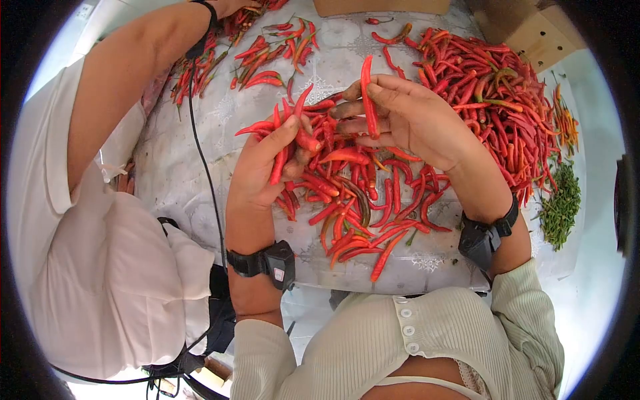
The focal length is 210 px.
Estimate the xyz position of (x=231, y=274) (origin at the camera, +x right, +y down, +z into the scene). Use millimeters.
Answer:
(-127, 98, 264)

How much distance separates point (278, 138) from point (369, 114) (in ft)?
0.306

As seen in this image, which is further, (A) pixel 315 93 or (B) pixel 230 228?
(A) pixel 315 93

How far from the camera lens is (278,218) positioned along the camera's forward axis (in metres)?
0.307

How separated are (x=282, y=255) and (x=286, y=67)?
29.7 centimetres

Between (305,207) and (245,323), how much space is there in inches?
7.82

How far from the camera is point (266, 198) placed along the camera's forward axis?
236mm

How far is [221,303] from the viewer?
1.072ft

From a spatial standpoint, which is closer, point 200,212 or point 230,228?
point 230,228

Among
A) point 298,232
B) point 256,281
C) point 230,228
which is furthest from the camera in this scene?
point 298,232

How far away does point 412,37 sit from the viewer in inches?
9.25

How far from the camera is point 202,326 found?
0.848ft

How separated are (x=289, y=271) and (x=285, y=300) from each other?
99.3 cm

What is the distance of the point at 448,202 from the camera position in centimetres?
25.6

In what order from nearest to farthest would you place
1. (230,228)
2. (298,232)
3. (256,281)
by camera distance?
(230,228) → (256,281) → (298,232)

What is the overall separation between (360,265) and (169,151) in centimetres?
45.0

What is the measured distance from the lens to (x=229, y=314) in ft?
1.108

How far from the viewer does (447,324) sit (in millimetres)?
162

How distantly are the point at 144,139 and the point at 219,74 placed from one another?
0.293 meters

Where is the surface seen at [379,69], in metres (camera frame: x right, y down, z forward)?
(0.091, -0.211, 0.254)

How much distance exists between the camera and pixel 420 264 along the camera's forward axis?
10.62 inches

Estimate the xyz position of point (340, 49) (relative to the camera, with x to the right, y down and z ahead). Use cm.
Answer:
(3.3, -25.8, 26.4)

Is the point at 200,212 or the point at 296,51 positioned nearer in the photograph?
the point at 296,51
